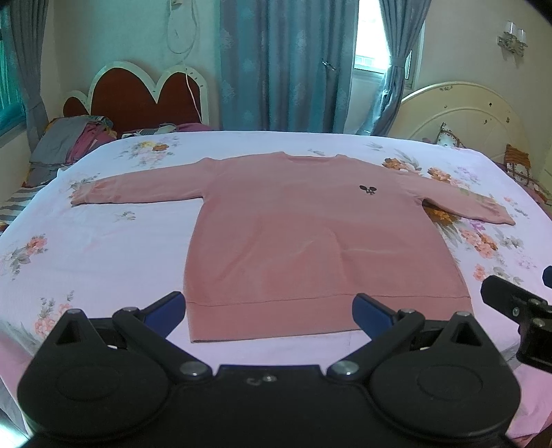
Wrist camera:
Q1. Estimate the distance from the camera to the spot at pixel (139, 284). (Unit: cm) No need to be exact.
A1. 34 centimeters

Q2. Estimate the distance from the camera to the spot at pixel (259, 90). (Unit: cm) No need to be exact.
A2. 145 centimeters

Q3. Estimate the distance from the camera to the spot at pixel (149, 115). (Unit: cm) No need to be exact.
A3. 158 centimeters

Q4. Estimate the distance from the camera to the spot at pixel (295, 316). (Unit: cm) No need to be exact.
A4. 31 centimeters

